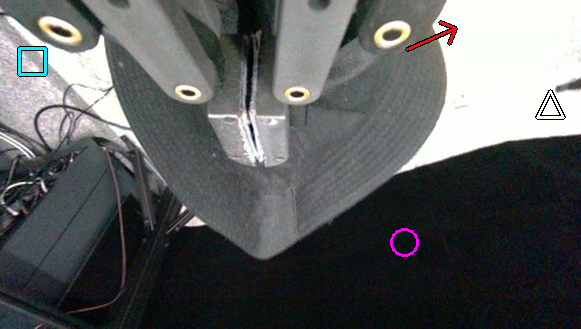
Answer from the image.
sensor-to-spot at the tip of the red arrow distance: 402 mm
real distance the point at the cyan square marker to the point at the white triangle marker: 1944 mm
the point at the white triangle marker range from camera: 1096 mm
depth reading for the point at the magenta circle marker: 991 mm
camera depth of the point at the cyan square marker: 1116 mm
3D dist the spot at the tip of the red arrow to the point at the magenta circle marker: 753 mm
